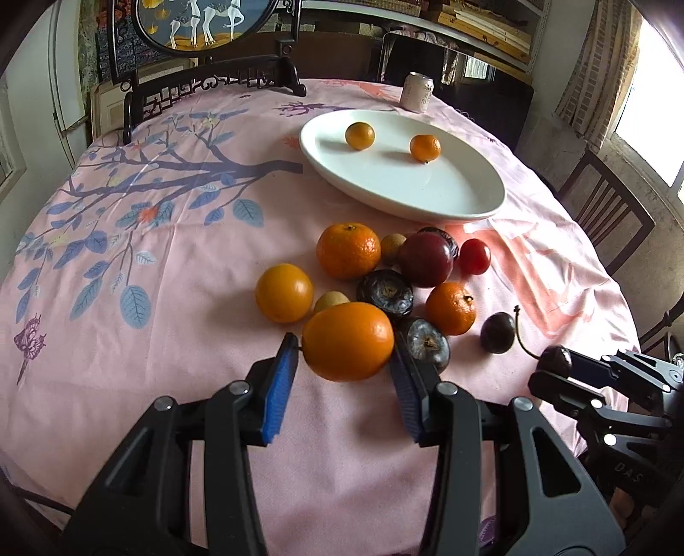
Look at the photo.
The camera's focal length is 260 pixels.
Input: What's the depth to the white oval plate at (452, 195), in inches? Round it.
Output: ~11 inches
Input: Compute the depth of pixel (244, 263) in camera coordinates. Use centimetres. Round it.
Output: ~19 centimetres
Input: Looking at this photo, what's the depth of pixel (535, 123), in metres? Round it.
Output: ~1.10 metres
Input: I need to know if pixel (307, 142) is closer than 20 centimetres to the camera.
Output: No
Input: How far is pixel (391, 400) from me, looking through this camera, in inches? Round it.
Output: ~6 inches
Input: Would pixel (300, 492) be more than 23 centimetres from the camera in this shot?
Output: No
